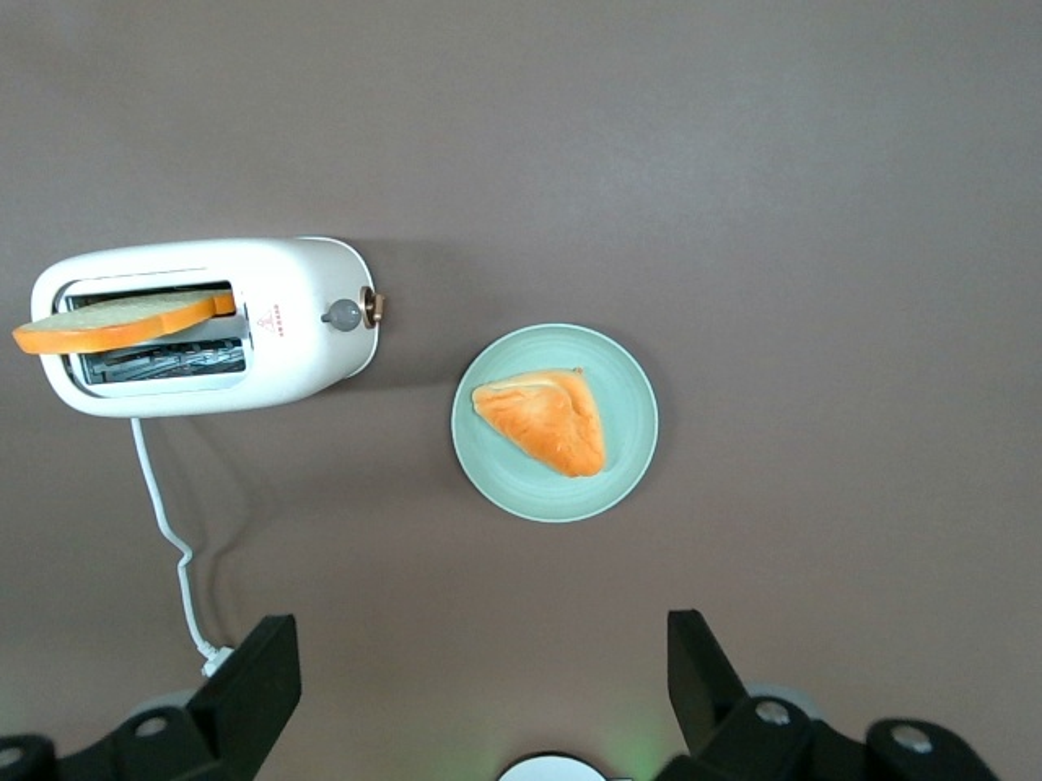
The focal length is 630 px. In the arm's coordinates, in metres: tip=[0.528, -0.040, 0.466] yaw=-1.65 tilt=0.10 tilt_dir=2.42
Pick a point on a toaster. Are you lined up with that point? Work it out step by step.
Toaster: pixel (302, 329)
Going straight down, the gripper lands at: (547, 349)
Error right in the image ≈ -0.174 m
Error up in the image ≈ 0.039 m
Image right, in the arm's axes = (cos(yaw), sin(yaw)) = (cos(-1.65), sin(-1.65)) = (-0.079, -0.997)
Image up, in the arm's axes = (-sin(yaw), cos(yaw)) = (0.997, -0.079)
Move = error right * image right + error up * image up = -0.174 * (-0.079, -0.997) + 0.039 * (0.997, -0.079) = (0.053, 0.170) m
Goal = tip + move = (0.528, -0.040) + (0.053, 0.170) = (0.581, 0.130) m
Length of the move = sqrt(0.053^2 + 0.170^2) = 0.178 m
Lined up (within 0.02 m)? 0.178 >= 0.02, so no
